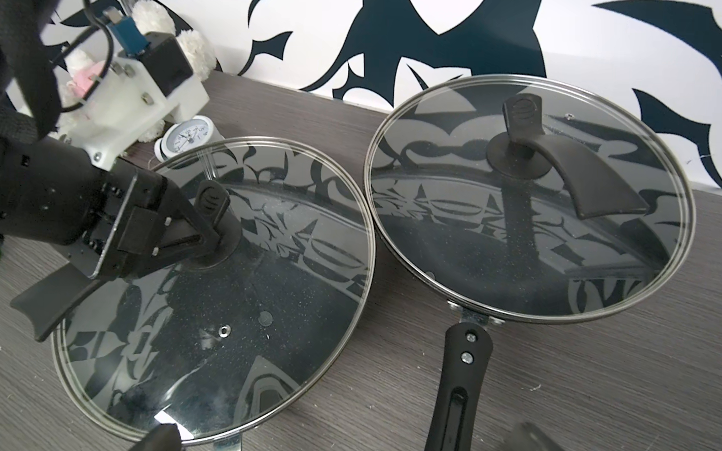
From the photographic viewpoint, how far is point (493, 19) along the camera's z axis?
44.0 cm

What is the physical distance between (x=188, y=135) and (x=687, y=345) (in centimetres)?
64.6

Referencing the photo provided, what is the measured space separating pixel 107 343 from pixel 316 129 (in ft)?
1.321

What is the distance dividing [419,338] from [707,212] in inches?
14.78

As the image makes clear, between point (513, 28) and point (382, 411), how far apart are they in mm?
442

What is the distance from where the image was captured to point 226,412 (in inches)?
9.34

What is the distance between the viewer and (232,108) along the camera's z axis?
0.622m

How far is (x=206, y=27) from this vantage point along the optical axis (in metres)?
0.648

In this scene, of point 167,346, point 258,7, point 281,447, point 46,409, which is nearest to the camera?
point 167,346

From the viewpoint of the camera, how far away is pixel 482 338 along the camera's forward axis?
0.818 feet

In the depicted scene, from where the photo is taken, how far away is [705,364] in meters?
0.319

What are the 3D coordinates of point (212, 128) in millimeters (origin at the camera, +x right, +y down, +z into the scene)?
(-220, -132, 504)

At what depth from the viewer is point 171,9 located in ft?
2.138

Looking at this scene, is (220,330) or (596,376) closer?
(220,330)

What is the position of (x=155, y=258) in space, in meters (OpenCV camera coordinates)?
(-0.140, 0.022, 0.227)

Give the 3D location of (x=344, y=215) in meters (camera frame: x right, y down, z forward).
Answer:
(-0.017, -0.008, 0.333)

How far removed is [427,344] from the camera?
0.350 meters

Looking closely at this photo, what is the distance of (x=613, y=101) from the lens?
1.446ft

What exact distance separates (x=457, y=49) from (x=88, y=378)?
530mm

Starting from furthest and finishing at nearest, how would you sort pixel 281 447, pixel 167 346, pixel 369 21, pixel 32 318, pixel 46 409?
pixel 369 21, pixel 46 409, pixel 281 447, pixel 167 346, pixel 32 318

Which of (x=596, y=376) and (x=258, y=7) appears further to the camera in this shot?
(x=258, y=7)

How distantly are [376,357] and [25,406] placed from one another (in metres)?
0.379

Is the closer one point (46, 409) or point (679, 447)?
point (679, 447)
